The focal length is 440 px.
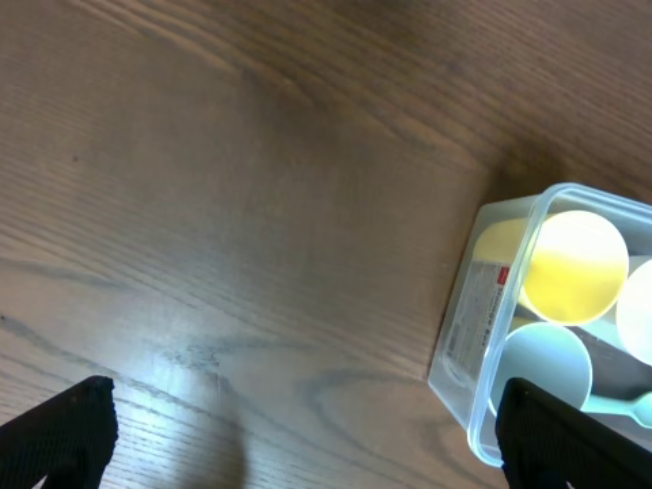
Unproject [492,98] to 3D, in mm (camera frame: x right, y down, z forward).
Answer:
(137, -121, 373)

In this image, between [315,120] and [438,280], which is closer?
[315,120]

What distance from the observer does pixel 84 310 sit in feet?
1.06

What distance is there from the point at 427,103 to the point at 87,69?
262 millimetres

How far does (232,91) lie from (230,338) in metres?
0.19

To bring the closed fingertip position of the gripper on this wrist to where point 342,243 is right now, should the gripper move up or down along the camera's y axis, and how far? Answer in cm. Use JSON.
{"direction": "up", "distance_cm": 3.4}

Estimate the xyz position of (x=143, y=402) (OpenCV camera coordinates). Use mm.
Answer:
(-143, 124, 336)

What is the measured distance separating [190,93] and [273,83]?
0.06 meters

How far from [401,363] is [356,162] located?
171 mm

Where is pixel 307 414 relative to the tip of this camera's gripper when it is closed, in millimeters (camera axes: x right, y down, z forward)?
(-9, 106, 266)

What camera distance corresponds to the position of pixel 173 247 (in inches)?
13.10

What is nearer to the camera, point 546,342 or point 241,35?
point 546,342

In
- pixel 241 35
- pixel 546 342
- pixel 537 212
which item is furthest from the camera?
pixel 241 35

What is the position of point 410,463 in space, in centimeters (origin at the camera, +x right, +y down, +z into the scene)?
(7.2, 18.8, 38.1)

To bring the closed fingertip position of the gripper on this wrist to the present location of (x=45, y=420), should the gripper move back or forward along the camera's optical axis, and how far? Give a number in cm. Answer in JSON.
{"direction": "back", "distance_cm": 2.5}

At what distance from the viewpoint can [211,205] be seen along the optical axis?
33.6cm

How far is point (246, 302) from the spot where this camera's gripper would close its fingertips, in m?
0.26

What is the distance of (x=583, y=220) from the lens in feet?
0.96

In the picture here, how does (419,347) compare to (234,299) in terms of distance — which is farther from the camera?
(419,347)

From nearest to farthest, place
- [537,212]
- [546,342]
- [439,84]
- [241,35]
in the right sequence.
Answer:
[537,212], [546,342], [241,35], [439,84]

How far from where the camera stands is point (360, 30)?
0.35 metres

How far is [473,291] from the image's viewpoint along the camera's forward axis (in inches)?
13.20

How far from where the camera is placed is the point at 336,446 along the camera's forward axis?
368 millimetres

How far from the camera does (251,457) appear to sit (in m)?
0.35

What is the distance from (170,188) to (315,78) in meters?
0.14

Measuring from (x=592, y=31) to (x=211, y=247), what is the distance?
1.208 feet

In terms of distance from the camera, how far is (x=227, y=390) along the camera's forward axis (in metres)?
0.35
